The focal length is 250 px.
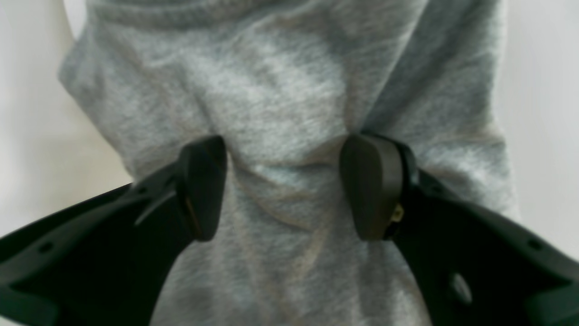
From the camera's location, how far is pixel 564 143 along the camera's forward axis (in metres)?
0.098

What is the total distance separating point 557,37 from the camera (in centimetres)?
9.1

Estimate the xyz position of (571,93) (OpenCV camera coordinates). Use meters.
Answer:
(0.109, -0.028, 0.094)

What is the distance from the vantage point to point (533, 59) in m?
0.094

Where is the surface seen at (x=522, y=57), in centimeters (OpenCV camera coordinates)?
(9.0, -4.2, 9.5)

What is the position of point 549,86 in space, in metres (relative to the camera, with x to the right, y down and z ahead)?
(0.101, -0.031, 0.095)

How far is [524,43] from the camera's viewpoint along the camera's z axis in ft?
0.307

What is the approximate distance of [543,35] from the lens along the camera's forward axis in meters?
0.092

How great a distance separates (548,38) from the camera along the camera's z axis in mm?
92

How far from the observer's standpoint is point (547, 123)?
0.320 ft

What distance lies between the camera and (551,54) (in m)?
0.093

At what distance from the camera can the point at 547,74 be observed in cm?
9.5
